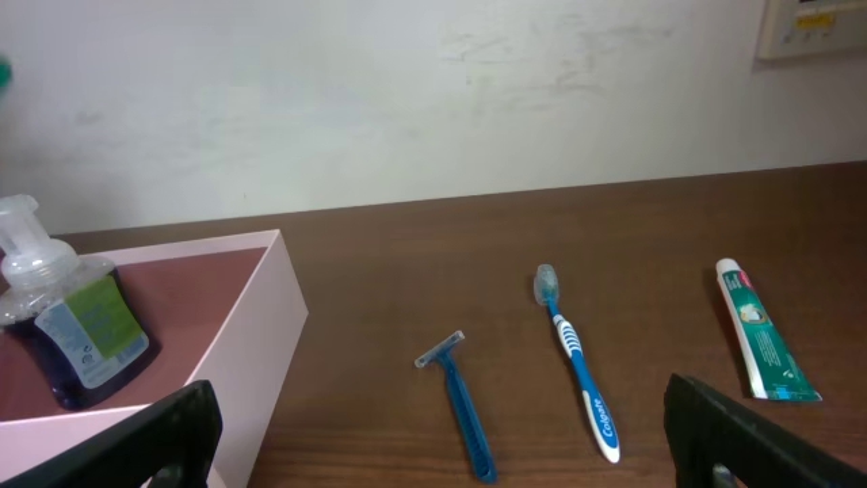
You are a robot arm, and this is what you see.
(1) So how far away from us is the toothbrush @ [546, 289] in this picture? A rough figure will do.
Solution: Roughly 385mm.
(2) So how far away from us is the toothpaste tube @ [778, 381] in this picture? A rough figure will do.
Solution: Roughly 275mm.
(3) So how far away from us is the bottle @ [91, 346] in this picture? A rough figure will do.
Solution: Roughly 342mm.
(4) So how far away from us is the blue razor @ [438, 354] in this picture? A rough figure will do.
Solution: Roughly 346mm.
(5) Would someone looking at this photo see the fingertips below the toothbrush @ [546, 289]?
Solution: Yes.
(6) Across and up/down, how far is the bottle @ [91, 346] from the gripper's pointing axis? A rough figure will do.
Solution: Left by 267mm / down by 145mm.
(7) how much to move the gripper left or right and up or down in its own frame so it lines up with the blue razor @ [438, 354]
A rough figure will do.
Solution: Right by 5mm / down by 153mm.
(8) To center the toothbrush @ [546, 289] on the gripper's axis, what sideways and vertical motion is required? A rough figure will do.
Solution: Right by 101mm / down by 126mm.
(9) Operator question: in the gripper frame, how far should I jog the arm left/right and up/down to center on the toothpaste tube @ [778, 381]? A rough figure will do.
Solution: Right by 219mm / down by 123mm.
